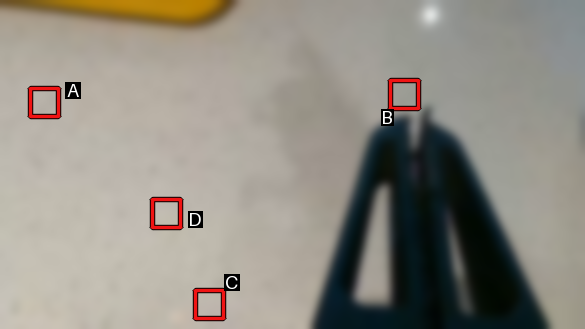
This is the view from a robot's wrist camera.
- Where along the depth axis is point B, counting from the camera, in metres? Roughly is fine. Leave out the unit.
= 0.34
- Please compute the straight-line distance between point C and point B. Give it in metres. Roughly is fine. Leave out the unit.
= 0.17
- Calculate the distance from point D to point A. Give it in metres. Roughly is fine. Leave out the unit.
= 0.10
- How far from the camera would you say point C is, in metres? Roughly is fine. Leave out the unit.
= 0.31
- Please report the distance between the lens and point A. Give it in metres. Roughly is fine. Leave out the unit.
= 0.35
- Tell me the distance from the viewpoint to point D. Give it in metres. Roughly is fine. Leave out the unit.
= 0.33
